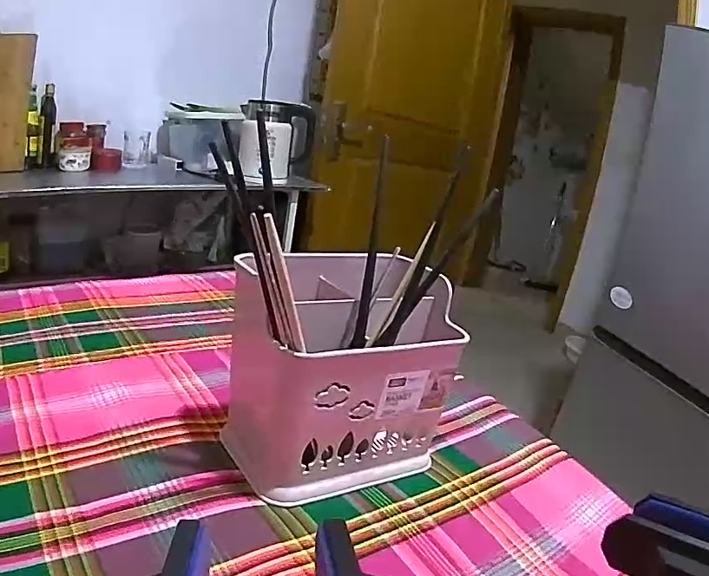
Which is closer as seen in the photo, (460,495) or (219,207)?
(460,495)

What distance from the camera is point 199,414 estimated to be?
401 mm

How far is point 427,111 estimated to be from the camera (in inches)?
74.24

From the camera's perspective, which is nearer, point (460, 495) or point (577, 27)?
point (460, 495)

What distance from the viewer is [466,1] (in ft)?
5.954

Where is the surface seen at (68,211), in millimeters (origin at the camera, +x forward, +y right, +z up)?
(1463, -858, 270)

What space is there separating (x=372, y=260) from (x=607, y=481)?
43.36 inches

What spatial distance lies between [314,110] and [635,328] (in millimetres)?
1114

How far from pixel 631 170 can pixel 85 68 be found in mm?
2721

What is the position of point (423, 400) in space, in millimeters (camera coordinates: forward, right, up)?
(371, 50, -78)

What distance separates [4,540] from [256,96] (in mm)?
1843

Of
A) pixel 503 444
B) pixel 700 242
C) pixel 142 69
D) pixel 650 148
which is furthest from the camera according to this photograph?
pixel 142 69

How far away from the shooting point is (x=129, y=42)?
1511 mm

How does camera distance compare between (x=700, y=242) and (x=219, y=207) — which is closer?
(x=700, y=242)

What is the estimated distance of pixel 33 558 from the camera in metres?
0.229

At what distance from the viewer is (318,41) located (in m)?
1.922

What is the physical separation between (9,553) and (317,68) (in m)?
2.018

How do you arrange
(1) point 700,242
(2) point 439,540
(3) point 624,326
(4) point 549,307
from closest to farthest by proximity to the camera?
(2) point 439,540 → (1) point 700,242 → (3) point 624,326 → (4) point 549,307

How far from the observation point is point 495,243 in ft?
12.573

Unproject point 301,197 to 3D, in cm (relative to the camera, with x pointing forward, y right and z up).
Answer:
(173.7, -16.6, 30.0)

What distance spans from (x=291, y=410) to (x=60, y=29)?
1.631 m

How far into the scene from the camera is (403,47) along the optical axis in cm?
171.7

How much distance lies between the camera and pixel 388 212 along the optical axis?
1928mm
